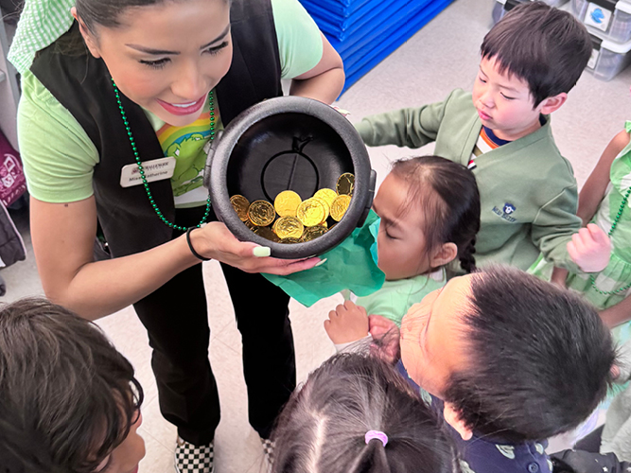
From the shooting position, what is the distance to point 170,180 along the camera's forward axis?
1087 mm

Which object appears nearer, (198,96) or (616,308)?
(198,96)

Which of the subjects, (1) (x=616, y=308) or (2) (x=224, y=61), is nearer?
(2) (x=224, y=61)

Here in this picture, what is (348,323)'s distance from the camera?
4.07 ft

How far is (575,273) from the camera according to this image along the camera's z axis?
1463mm

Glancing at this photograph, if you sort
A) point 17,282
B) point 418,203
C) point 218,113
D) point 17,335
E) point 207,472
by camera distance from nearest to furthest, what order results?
point 17,335, point 218,113, point 418,203, point 207,472, point 17,282

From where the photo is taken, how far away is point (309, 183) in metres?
1.09

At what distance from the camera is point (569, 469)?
3.38ft

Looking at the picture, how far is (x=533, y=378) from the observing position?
81 centimetres

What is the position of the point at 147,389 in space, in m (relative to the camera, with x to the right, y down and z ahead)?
(-0.50, 0.45, 1.83)

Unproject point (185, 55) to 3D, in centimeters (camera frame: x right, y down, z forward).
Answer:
(-18, -25, 85)

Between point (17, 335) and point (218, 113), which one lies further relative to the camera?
point (218, 113)

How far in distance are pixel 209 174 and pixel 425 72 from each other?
2080mm

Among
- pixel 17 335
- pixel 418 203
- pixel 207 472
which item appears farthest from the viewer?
pixel 207 472

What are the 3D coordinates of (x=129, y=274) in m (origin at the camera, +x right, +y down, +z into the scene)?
(-0.31, 0.06, 1.05)

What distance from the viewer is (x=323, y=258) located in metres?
1.03

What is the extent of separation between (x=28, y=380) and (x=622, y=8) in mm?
2622

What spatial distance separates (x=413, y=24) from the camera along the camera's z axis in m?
2.93

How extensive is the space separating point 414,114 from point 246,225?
2.37ft

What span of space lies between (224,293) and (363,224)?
111 cm

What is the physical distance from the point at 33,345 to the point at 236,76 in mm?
527

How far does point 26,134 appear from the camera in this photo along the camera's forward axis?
0.93m

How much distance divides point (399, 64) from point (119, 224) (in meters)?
2.01
